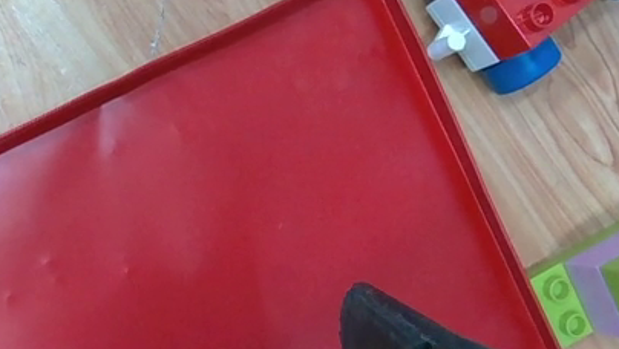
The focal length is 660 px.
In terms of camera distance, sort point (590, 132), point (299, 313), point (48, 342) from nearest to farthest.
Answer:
point (48, 342) < point (299, 313) < point (590, 132)

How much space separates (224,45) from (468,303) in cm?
14.3

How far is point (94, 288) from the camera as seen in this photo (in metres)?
0.238

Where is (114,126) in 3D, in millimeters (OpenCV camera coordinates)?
(-74, -19, 243)

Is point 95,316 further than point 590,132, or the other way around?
point 590,132

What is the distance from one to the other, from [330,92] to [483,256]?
9.2cm

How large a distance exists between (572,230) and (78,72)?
212 millimetres

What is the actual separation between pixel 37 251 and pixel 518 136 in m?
0.200

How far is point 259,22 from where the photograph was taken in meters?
0.259

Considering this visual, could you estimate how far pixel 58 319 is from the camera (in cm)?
23.3

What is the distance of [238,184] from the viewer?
0.256m

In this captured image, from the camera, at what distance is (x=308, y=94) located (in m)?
0.267

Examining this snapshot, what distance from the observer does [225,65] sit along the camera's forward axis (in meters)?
0.258

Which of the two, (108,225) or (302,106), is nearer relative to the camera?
(108,225)

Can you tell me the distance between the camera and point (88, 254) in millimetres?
238

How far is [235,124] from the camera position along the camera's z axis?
0.844ft

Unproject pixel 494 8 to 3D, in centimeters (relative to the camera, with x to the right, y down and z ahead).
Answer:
(6.1, -5.6, 24.5)

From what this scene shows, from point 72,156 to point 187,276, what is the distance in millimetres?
64

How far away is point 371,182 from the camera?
0.894 feet

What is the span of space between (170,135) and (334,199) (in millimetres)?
70

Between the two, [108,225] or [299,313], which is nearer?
[108,225]

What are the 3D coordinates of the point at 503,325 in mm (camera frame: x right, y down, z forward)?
(77, 62, 286)

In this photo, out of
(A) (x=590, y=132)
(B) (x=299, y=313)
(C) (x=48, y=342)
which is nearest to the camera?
(C) (x=48, y=342)
